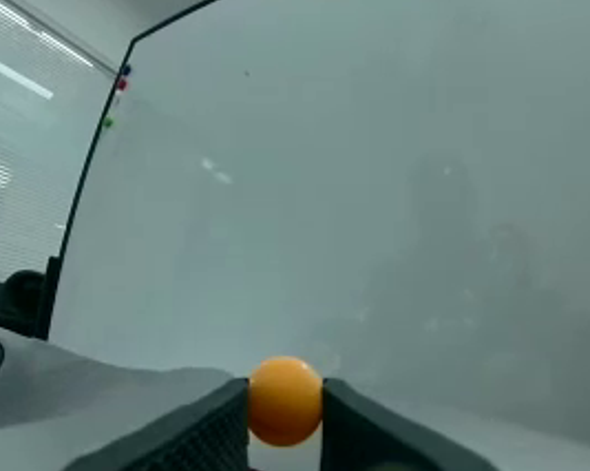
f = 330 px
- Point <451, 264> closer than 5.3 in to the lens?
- no
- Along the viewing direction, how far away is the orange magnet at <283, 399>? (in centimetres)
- That's 11.0 cm.
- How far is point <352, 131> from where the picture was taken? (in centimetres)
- Close to 36.7 cm.
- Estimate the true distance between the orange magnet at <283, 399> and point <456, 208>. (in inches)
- roughly 10.0 in
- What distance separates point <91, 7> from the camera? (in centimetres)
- That's 167.6 cm.
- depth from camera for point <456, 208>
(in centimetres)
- It's roughly 29.5 cm from the lens.
